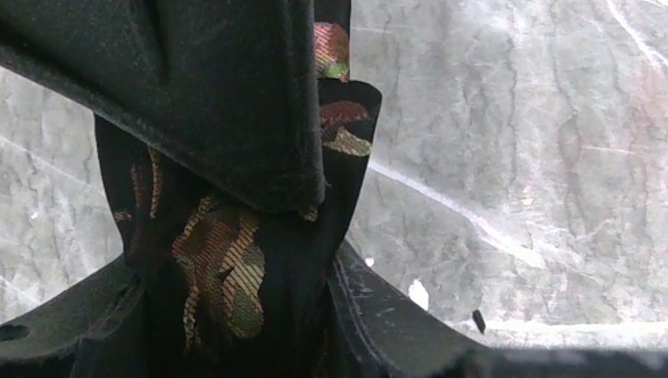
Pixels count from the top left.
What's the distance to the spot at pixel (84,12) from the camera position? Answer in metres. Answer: 0.073 m.
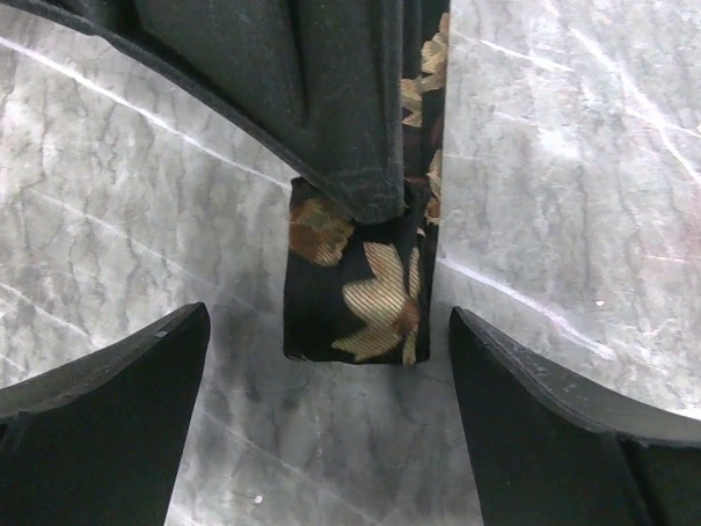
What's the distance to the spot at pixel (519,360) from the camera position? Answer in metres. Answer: 0.102 m.
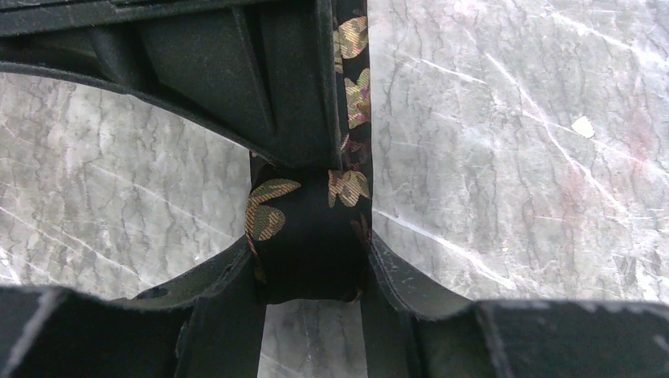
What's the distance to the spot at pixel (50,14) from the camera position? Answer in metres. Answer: 0.082 m.
